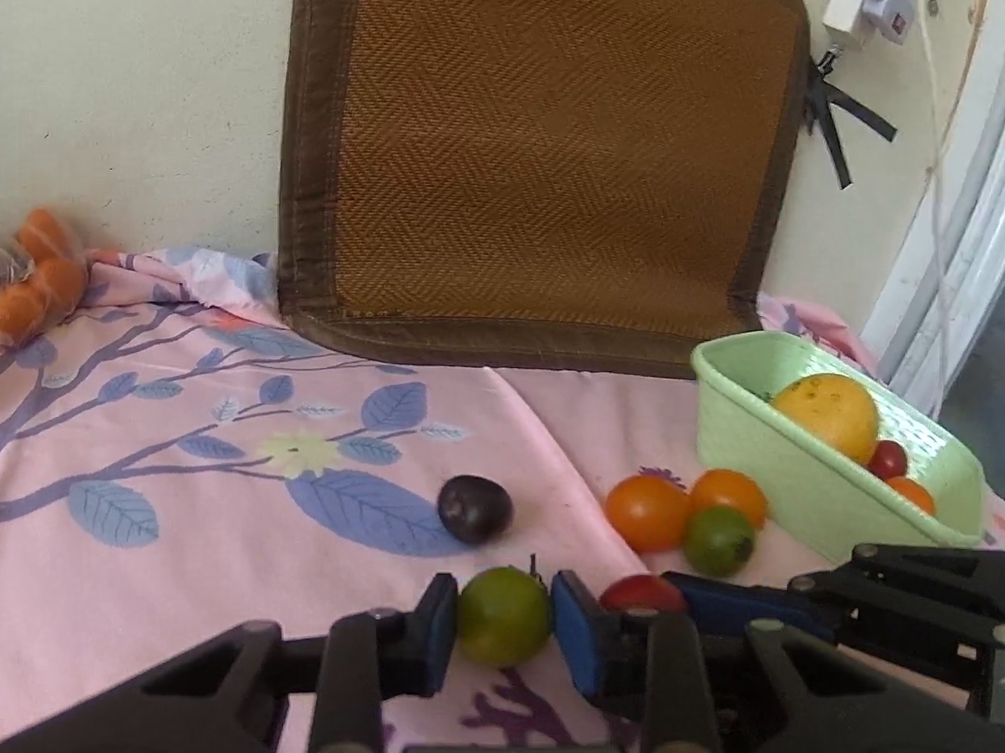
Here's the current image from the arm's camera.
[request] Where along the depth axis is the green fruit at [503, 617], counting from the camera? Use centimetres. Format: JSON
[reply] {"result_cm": 13.9}
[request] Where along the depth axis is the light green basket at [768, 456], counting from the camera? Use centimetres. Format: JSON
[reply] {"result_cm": 24.7}
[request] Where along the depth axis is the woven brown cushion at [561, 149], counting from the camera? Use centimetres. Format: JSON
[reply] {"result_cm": 33.9}
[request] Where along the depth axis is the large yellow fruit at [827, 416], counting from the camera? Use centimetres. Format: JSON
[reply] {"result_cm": 25.5}
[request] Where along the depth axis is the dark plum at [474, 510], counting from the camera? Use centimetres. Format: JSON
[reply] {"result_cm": 18.8}
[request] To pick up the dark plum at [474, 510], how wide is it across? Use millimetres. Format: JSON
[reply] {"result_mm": 27}
